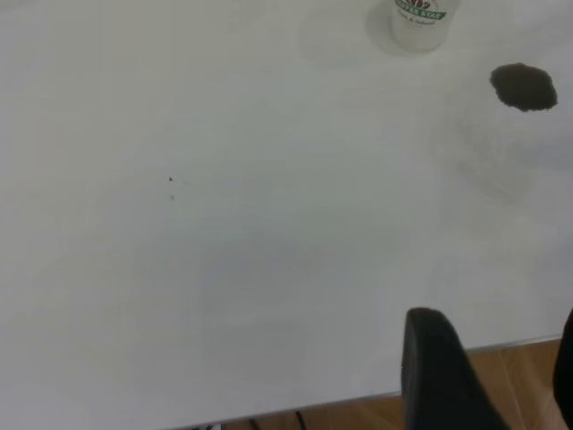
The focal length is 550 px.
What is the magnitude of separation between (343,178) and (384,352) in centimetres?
17.4

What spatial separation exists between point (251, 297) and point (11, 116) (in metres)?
0.333

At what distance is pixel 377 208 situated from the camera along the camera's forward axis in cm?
53.1

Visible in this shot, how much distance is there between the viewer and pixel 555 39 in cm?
61.8

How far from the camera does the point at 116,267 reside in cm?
51.3

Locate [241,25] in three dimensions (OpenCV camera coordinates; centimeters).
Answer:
(-5.2, -21.9, 64.6)

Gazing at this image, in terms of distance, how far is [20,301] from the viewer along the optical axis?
502mm

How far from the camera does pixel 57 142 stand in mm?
579

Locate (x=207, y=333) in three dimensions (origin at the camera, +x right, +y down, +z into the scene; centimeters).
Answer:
(-6.9, 10.4, 48.1)

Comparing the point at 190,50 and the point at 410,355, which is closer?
the point at 410,355

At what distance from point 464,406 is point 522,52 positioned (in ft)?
2.008

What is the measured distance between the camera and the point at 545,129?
565mm

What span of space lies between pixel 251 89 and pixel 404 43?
0.574ft

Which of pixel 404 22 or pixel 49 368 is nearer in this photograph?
pixel 49 368

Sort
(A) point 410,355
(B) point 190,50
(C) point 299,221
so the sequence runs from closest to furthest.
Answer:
(A) point 410,355
(C) point 299,221
(B) point 190,50

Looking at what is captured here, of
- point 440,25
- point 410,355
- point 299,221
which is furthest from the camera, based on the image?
point 440,25

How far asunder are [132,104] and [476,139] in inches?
14.24

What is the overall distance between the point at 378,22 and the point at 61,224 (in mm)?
408

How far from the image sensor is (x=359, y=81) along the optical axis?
1.977ft

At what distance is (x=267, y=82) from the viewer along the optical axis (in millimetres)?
607

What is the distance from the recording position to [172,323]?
48.7 cm

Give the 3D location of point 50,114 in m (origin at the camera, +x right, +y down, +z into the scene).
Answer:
(-0.250, -0.107, 0.597)

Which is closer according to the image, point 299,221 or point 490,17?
point 299,221
